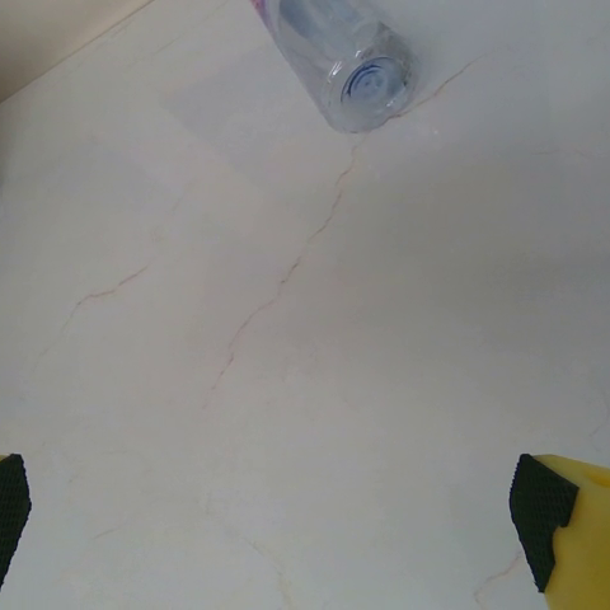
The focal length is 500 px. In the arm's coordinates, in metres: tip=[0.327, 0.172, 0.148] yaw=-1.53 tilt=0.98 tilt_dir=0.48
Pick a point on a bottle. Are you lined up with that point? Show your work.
Bottle: at (351, 62)
Going straight down, the gripper lands at: (449, 496)
Offset right in the image ≈ -0.009 m
Offset up in the image ≈ 0.196 m
Image right, in the arm's axes = (cos(yaw), sin(yaw)) = (cos(-1.53), sin(-1.53)) = (0.041, -0.999)
Image up, in the arm's axes = (-sin(yaw), cos(yaw)) = (0.999, 0.041)
Move = offset right * image right + offset up * image up = -0.009 * (0.041, -0.999) + 0.196 * (0.999, 0.041) = (0.195, 0.017) m
New position = tip + move = (0.327, 0.172) + (0.195, 0.017) = (0.522, 0.189) m
Distance to move = sqrt(0.195^2 + 0.017^2) = 0.196 m
Lined up (within 0.02 m)? 0.196 >= 0.02, so no
